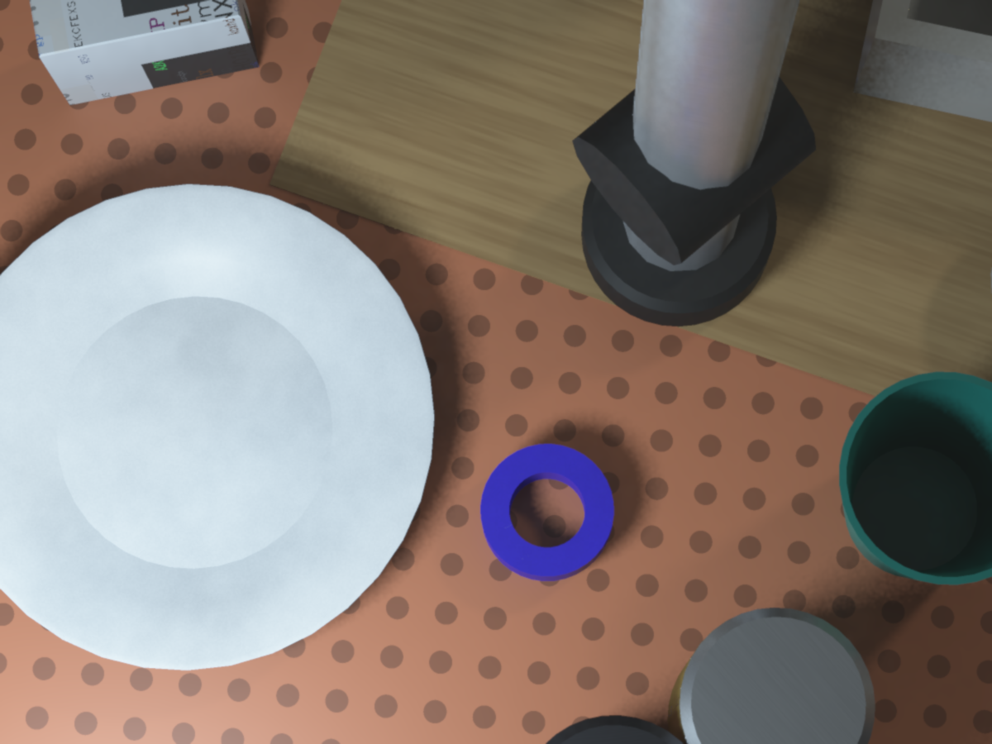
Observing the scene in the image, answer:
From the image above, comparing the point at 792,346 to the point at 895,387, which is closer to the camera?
the point at 895,387

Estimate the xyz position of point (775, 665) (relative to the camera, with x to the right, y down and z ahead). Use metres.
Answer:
(0.106, 0.111, 0.956)

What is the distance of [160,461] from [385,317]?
4.53 inches

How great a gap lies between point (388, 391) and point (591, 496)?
0.321ft

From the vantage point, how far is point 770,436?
108.4 cm

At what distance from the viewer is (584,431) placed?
1.09m

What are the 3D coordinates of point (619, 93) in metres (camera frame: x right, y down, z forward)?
(0.055, -0.123, 1.113)

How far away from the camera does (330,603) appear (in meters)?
1.05

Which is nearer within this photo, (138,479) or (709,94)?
(709,94)

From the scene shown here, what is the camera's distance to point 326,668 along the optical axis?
106.9 centimetres

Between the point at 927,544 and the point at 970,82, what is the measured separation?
196 mm

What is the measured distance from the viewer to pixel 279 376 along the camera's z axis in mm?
1089

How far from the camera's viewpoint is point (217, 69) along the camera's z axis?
3.645 feet

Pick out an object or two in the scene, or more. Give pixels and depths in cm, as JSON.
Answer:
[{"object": "plate", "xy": [202, 426], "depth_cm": 108.6}]

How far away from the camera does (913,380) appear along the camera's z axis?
39.09 inches

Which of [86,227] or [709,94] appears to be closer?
[709,94]

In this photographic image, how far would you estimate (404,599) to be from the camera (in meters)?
1.07

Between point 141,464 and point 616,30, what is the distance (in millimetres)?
283
